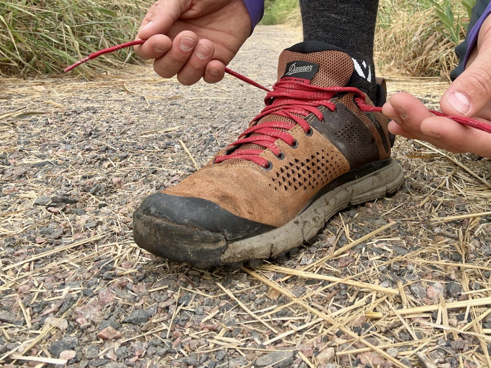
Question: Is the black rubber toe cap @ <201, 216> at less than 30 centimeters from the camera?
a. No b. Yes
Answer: a

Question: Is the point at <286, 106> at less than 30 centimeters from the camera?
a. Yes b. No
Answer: b

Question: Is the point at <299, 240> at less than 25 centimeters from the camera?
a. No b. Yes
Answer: a

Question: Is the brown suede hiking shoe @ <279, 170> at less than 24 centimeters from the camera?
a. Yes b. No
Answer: b

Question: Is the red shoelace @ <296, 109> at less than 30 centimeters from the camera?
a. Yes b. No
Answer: b

